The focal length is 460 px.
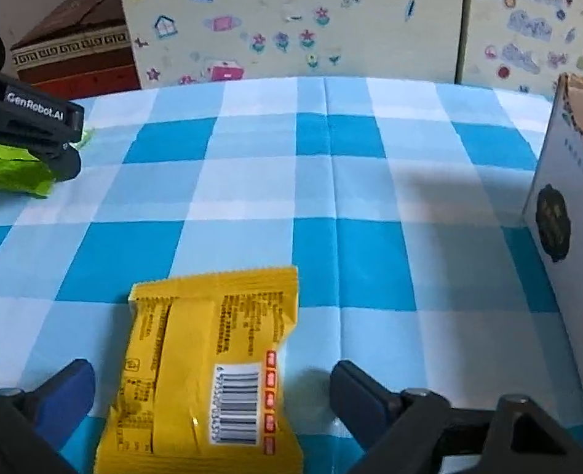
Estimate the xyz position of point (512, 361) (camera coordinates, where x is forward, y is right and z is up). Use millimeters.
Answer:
(164, 90, -47)

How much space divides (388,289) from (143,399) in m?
0.109

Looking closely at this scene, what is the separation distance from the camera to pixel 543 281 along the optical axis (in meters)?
0.194

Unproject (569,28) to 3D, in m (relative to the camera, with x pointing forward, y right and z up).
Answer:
(0.302, 0.240, 0.173)

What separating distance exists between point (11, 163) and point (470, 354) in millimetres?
286

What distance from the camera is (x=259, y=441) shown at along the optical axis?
0.422 ft

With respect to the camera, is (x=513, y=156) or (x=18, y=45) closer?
(x=513, y=156)

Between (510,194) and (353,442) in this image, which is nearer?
(353,442)

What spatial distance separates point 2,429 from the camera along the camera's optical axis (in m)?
0.064

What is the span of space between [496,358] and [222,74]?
0.282m

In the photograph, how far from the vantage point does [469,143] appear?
0.279m

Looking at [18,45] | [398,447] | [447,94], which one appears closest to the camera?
[398,447]

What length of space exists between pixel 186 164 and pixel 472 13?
0.245 meters

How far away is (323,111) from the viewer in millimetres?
304

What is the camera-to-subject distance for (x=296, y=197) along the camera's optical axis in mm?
236

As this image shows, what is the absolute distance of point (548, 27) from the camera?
305 mm

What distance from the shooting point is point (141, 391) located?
0.443 ft
